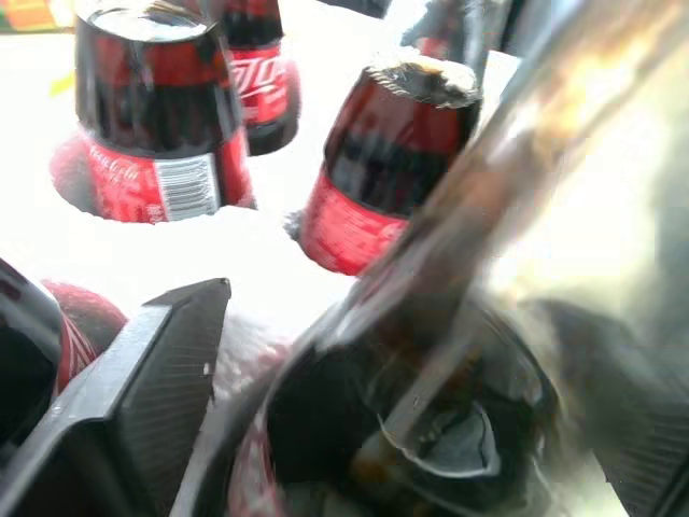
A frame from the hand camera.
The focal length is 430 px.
nearer the camera, the spot at column 342, row 273 or the spot at column 298, row 129	the spot at column 342, row 273
camera range to the spot at column 215, row 362	9.6 centimeters
range offset the spot at column 183, row 85 behind the spot at column 55, row 381	4.4 centimeters
lens-to-spot at column 245, row 228 distance	13.4 centimeters
distance between the spot at column 342, row 273 and the spot at column 276, row 296	3.2 centimeters
sensor-to-spot at column 276, row 296 distance	11.8 centimeters
the spot at column 245, row 228 → the spot at column 215, row 362 length	5.0 centimeters
